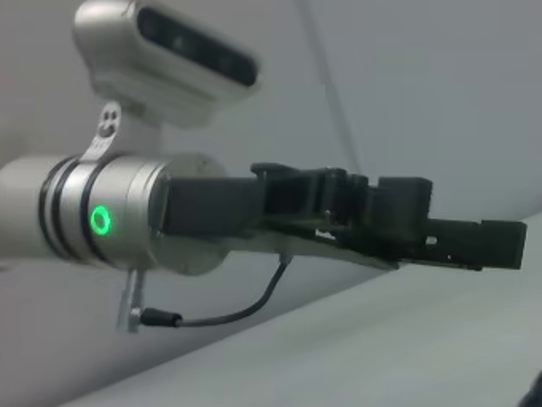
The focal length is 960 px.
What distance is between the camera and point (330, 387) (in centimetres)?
69.2

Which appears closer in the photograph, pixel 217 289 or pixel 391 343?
pixel 391 343

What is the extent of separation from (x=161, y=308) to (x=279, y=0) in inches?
11.46

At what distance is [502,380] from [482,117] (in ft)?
1.19

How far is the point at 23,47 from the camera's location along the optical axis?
2.657 ft

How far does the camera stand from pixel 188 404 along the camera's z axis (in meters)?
0.75

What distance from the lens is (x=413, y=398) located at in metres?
0.63

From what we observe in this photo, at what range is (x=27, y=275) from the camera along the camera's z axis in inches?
32.76

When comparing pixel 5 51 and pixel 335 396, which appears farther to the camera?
pixel 5 51

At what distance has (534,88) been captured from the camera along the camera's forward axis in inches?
36.31

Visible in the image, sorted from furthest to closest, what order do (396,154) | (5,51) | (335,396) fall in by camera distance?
(396,154) > (5,51) > (335,396)

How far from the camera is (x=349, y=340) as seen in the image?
76.8cm

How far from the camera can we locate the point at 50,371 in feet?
2.79

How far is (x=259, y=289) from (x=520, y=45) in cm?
33.7

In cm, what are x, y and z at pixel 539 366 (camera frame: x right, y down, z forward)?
(17.5, 10.6, 61.4)

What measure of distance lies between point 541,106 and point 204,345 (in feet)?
1.29

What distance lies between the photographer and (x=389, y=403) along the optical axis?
0.64 meters

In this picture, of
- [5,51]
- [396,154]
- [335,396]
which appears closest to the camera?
[335,396]

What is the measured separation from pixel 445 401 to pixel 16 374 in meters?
0.41

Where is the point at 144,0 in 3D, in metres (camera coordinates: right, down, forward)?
(-0.104, -0.168, 0.828)

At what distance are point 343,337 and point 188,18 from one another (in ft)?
0.99

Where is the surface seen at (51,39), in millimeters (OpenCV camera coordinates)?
(-177, -133, 814)
